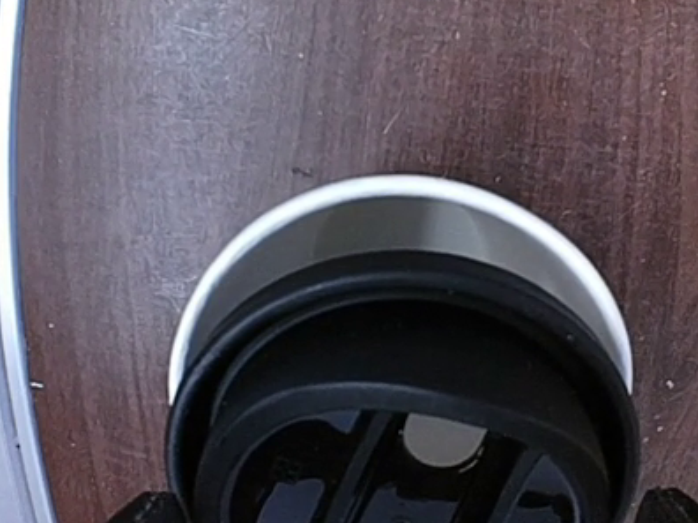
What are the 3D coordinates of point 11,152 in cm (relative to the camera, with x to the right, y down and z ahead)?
(-13.7, -4.1, 21.4)

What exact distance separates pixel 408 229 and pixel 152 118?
0.14m

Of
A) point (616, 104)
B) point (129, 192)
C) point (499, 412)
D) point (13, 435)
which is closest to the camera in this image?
point (499, 412)

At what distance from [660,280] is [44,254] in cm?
24.3

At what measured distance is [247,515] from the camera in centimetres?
9.5

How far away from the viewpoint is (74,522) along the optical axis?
0.26 m

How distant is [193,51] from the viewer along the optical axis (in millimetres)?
198

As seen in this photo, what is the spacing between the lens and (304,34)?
19.3 cm

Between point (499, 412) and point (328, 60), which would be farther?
point (328, 60)

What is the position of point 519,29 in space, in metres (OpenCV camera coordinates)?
(0.057, -0.079, 0.187)

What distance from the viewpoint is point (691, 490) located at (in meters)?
0.23

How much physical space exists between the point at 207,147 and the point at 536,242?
0.470 ft

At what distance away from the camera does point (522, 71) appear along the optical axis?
191mm

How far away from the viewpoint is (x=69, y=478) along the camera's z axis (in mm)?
256

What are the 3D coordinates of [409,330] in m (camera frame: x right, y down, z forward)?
(0.009, 0.010, 0.088)

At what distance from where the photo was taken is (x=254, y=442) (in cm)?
8.8

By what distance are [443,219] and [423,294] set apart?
0.01m

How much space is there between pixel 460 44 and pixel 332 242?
0.12 metres

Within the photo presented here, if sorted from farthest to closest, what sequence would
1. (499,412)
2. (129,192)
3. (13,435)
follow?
(13,435) → (129,192) → (499,412)

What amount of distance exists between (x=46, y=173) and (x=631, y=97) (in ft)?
0.73

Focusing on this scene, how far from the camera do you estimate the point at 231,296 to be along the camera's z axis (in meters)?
0.10

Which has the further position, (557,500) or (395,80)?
(395,80)

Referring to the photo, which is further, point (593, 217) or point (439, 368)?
point (593, 217)
